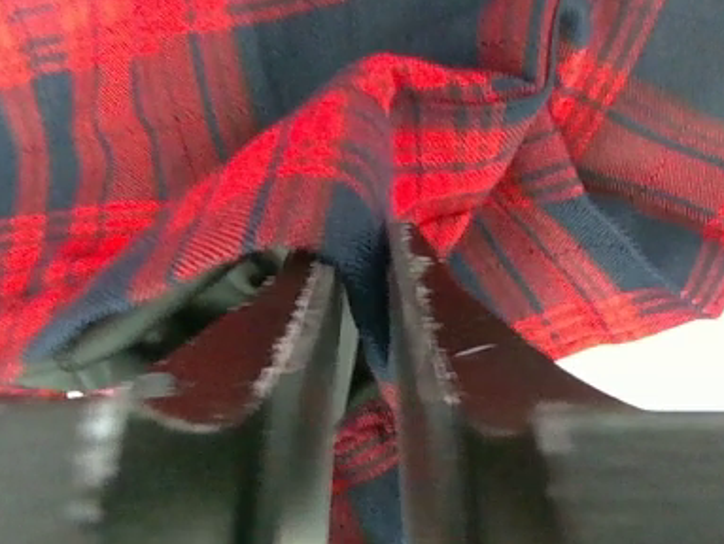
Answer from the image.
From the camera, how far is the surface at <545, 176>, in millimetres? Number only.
225

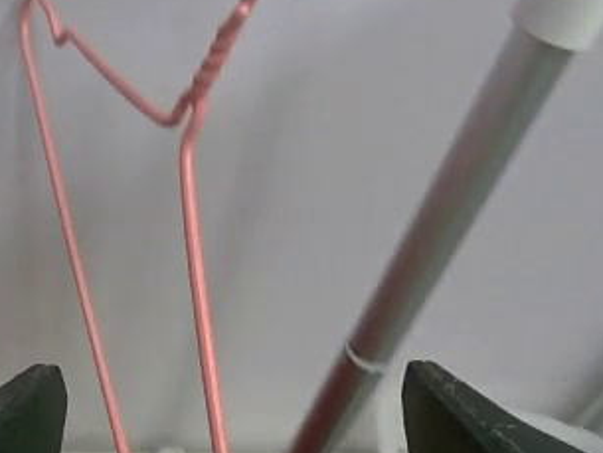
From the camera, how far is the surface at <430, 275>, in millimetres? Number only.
301

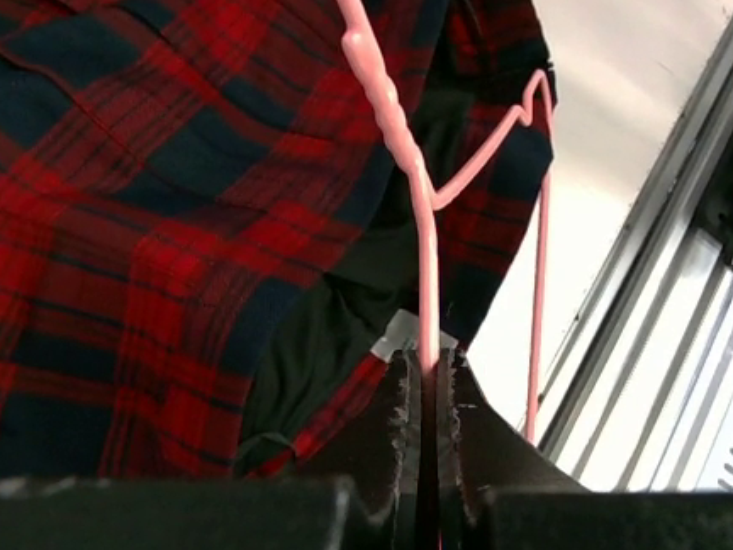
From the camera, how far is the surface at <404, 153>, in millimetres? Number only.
157

